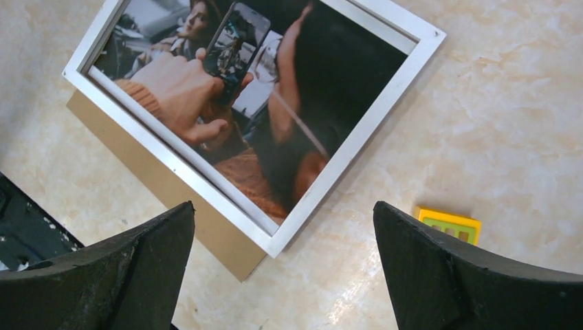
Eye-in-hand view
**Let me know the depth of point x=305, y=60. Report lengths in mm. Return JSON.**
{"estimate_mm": 392}

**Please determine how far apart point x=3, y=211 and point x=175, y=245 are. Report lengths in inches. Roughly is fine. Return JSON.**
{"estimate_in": 23}

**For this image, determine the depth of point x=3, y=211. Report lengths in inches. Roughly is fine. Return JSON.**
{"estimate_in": 20}

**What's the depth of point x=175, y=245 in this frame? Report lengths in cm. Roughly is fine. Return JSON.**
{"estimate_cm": 12}

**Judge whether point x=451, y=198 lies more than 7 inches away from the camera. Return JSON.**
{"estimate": true}

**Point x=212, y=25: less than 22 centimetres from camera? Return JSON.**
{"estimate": false}

